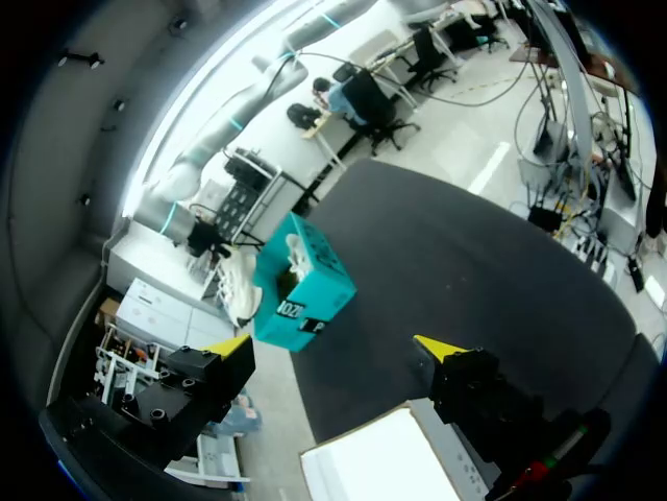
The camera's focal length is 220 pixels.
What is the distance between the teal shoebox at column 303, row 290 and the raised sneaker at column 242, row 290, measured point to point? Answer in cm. 15.7 centimetres.
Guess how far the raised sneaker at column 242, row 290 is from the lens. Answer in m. 0.513 metres.
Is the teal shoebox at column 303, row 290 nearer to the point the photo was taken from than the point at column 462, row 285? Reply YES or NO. NO.
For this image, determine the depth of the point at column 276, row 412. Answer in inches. 64.6 inches.
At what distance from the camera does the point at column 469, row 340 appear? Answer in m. 0.319 metres.
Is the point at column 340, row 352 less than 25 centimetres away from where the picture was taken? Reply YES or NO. NO.
